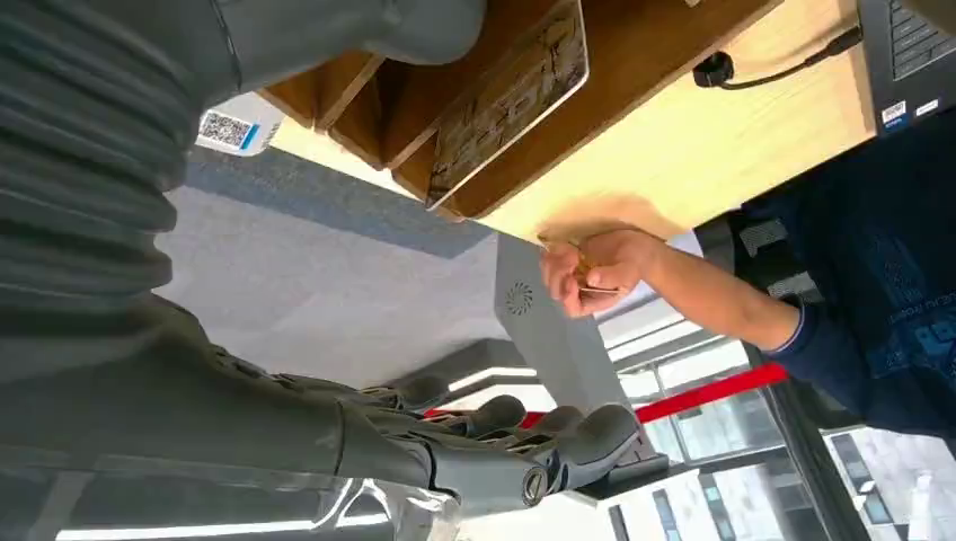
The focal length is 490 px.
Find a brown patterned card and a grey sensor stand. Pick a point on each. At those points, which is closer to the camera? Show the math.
Brown patterned card: pixel (514, 96), depth ≈ 12.0 cm
Grey sensor stand: pixel (542, 322), depth ≈ 129.1 cm
Compare the depths: 12.0 < 129.1
Closer: brown patterned card
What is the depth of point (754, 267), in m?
1.03
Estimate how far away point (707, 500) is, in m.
3.46
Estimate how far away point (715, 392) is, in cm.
135.3
